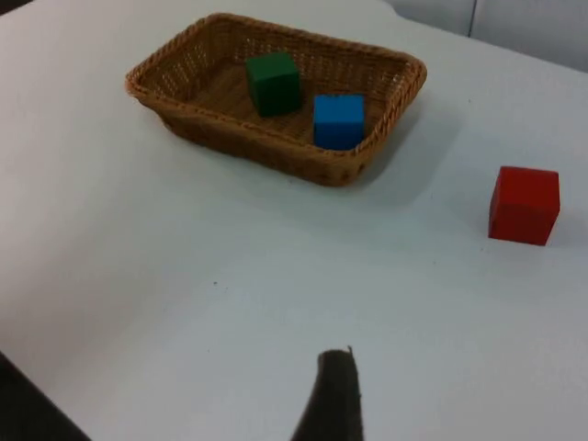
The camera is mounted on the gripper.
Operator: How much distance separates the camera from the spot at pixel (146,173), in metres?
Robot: 0.605
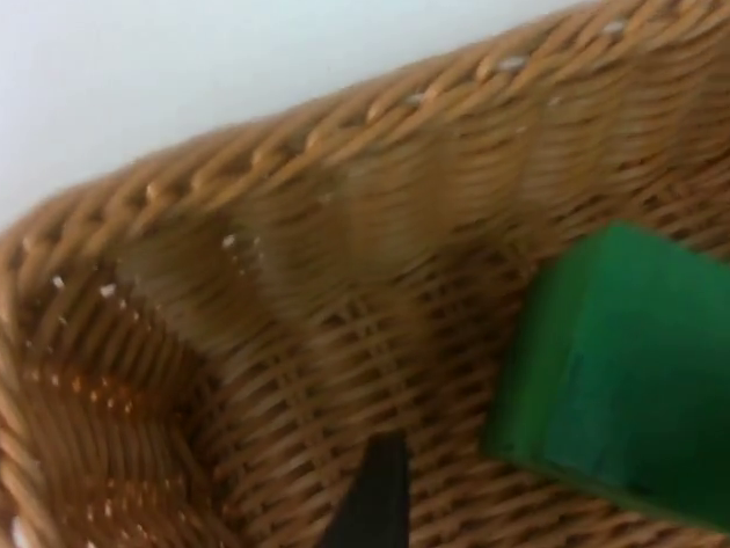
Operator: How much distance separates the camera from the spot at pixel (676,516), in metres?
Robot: 0.137
